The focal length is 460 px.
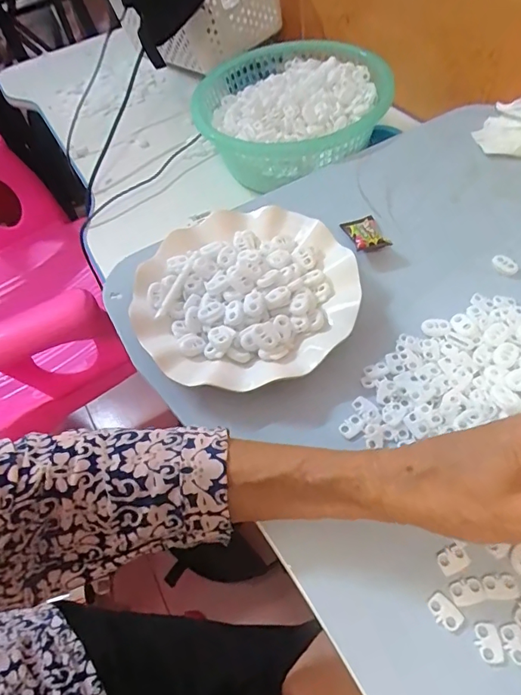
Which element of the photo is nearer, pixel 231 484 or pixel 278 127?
pixel 231 484

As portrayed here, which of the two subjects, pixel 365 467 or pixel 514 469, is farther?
pixel 365 467

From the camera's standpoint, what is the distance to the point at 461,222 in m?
0.434

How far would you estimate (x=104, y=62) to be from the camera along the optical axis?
810 millimetres

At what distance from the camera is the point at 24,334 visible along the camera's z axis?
573 millimetres

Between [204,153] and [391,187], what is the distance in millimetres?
334

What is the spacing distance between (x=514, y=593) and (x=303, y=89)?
22.94 inches

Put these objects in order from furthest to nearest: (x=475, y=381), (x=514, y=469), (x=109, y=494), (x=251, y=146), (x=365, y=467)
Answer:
(x=251, y=146) → (x=475, y=381) → (x=109, y=494) → (x=365, y=467) → (x=514, y=469)

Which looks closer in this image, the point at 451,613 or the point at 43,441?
the point at 451,613

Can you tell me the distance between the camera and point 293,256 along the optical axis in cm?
39.3

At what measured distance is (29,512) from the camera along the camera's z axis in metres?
0.269

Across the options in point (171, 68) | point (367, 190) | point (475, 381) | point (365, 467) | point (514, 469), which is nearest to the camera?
point (514, 469)

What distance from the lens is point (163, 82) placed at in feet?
2.752

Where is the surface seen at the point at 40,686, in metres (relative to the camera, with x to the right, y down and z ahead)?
(-0.164, 0.252, 0.344)

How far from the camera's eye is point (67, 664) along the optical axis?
360 mm

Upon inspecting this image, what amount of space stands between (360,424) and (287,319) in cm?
9.5

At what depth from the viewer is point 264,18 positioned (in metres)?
0.792

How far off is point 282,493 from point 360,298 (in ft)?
0.562

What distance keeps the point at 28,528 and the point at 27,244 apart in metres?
0.907

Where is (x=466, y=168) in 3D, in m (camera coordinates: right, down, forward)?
(0.211, -0.183, 0.473)

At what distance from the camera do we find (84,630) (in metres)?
0.398

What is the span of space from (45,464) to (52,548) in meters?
0.053

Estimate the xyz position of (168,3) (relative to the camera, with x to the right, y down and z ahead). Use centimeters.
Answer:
(-12.2, -45.8, 61.6)
